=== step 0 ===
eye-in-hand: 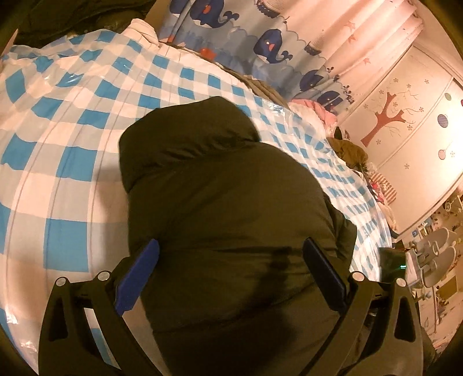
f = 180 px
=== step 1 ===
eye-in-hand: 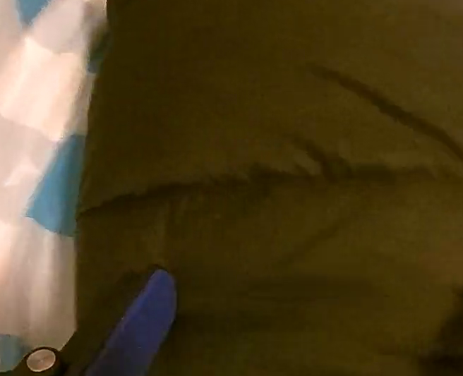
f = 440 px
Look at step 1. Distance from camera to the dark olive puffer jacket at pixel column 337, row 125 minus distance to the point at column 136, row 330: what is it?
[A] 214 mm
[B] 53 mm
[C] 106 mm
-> B
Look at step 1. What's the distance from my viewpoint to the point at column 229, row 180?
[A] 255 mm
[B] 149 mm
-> B
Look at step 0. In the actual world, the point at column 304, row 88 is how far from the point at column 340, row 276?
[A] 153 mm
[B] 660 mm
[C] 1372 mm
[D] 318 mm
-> C
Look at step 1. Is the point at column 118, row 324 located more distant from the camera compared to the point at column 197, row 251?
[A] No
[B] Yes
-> A
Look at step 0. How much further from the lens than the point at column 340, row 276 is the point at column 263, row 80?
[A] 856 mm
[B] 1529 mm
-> A
